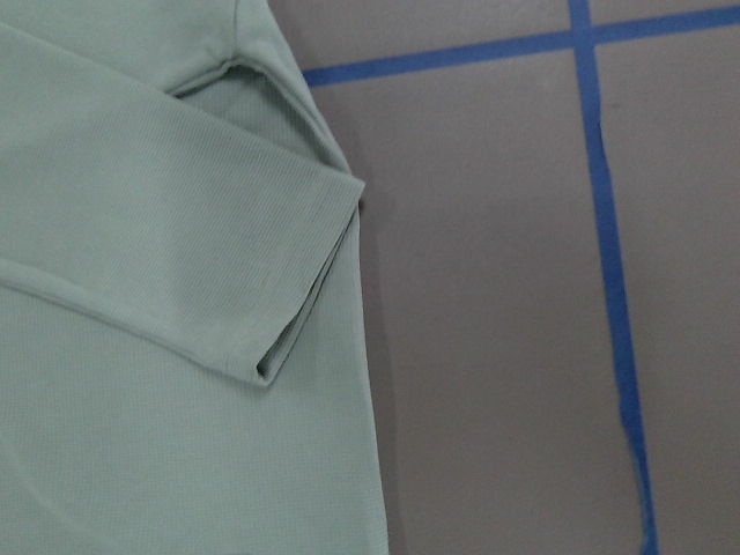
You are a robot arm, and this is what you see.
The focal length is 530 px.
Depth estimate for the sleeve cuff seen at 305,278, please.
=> about 28.0 cm
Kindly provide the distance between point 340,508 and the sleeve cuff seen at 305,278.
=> about 11.7 cm
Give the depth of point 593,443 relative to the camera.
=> about 25.6 cm
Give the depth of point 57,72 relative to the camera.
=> about 30.7 cm
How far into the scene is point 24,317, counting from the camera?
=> about 29.7 cm
